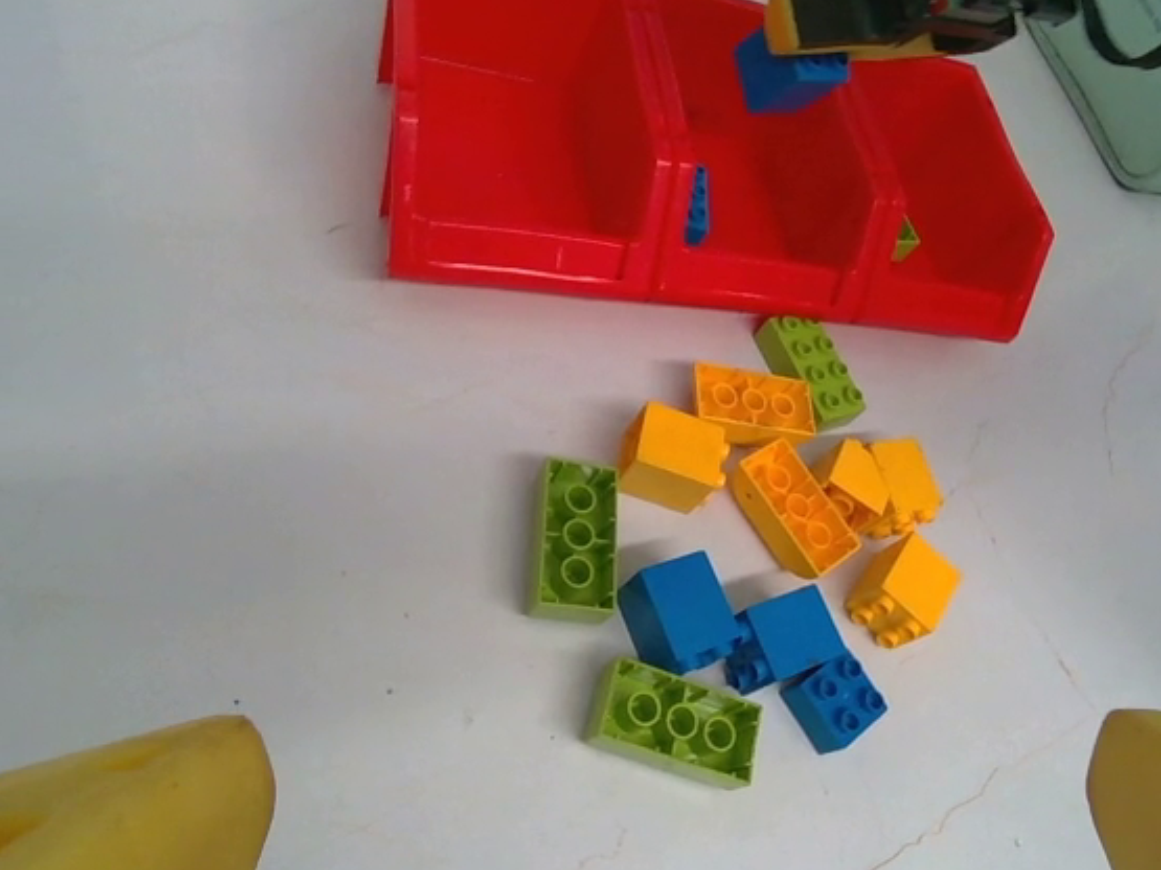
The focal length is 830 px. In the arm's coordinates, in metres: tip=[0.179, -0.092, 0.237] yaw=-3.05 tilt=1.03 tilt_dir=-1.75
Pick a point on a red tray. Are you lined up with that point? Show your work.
Red tray: pixel (519, 264)
Spot straight below the gripper: (411, 865)
Offset right in the image: about 0.009 m
Offset up in the image: about 0.238 m
Image right, in the arm's axes = (cos(yaw), sin(yaw)) = (cos(-3.05), sin(-3.05)) = (-0.996, -0.091)
Image up, in the arm's axes = (-sin(yaw), cos(yaw)) = (0.091, -0.996)
Move = offset right * image right + offset up * image up = 0.009 * (-0.996, -0.091) + 0.238 * (0.091, -0.996) = (0.013, -0.238) m
New position = tip + move = (0.179, -0.092) + (0.013, -0.238) = (0.192, -0.330) m
Length of the move = sqrt(0.013^2 + (-0.238)^2) = 0.238 m
Lined up (within 0.02 m)? 0.238 >= 0.02, so no
